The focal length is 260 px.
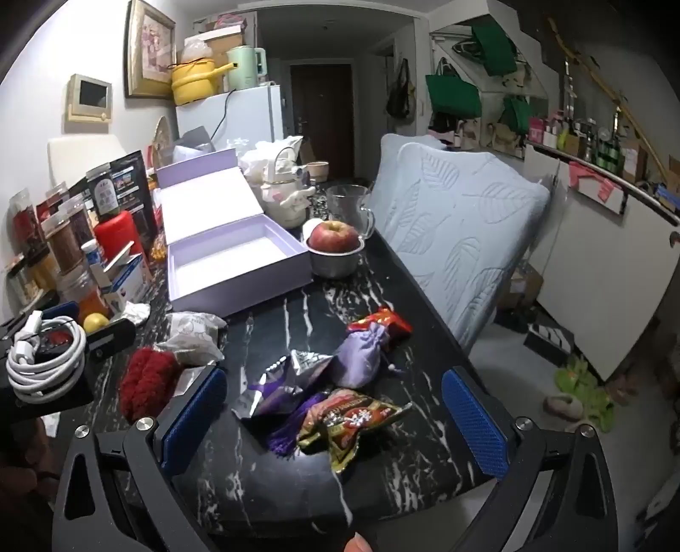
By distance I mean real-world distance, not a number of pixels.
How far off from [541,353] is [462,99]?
1.783 metres

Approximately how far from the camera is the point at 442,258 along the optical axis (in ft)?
1.669

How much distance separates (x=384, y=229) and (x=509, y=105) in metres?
2.139

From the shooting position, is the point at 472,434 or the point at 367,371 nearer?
the point at 472,434

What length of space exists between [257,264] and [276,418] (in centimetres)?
30.9

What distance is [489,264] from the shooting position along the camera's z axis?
0.398 metres

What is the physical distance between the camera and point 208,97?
857mm

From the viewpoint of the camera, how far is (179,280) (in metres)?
0.443

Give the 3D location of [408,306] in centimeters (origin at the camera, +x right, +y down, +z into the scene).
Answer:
(10.8, 2.4, 37.1)

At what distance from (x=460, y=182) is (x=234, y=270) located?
19.79 inches

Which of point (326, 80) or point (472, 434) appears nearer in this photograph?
point (472, 434)

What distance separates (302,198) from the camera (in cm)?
55.1

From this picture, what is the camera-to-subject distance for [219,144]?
39.62 inches

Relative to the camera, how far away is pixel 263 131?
40.38 inches

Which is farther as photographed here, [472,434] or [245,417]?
[245,417]

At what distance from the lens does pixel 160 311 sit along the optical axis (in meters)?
0.381

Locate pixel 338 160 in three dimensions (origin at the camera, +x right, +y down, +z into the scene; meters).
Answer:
(0.058, -1.997, 3.705)
